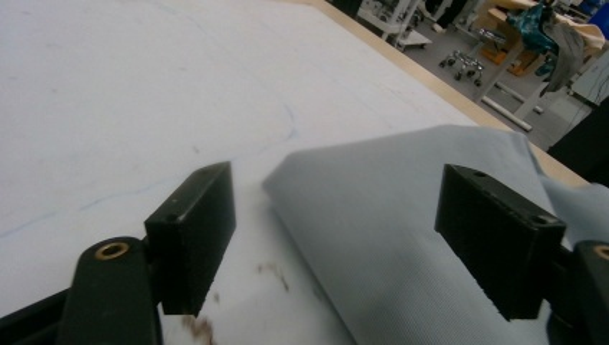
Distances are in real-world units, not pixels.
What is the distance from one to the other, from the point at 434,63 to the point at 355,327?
10.459ft

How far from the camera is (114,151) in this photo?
0.136 meters

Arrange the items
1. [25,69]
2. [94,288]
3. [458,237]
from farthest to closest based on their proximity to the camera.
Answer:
[25,69] → [458,237] → [94,288]

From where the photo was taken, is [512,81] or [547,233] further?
[512,81]

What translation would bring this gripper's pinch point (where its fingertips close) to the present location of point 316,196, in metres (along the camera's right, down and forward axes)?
(-0.005, 0.002, 0.014)

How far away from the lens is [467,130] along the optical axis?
7.13 inches

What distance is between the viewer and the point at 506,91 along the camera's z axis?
2.903 metres

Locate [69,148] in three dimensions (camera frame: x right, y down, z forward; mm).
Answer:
(-98, -10, 129)

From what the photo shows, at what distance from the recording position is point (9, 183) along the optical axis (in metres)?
0.111

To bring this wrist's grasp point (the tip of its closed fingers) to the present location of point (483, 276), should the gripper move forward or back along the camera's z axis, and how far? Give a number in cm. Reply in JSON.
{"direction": "back", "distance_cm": 3.7}

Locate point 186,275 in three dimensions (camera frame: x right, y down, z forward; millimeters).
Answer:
(-25, 21, 65)

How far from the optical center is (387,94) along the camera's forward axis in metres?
0.282

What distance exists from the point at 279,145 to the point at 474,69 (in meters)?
3.309

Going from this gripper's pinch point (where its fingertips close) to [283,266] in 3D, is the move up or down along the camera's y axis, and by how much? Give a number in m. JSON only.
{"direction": "down", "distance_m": 0.030}

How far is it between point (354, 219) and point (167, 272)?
2.92 inches

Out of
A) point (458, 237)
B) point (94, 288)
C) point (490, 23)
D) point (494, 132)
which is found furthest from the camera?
point (490, 23)

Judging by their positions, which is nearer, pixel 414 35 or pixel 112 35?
pixel 112 35

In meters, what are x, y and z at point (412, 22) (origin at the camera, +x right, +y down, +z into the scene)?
(1.034, -1.454, 2.982)

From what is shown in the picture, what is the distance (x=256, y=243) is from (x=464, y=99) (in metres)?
0.374

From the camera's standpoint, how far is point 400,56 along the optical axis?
445 millimetres

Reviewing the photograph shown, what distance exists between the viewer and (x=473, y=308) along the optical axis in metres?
0.089

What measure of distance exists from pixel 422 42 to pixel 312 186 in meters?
3.312

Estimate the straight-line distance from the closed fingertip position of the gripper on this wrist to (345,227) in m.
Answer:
0.016

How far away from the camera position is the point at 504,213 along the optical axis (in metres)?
0.070

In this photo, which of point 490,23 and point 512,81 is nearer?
point 490,23

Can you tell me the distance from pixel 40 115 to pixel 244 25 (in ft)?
0.631

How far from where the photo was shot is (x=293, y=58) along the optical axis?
26.7 centimetres
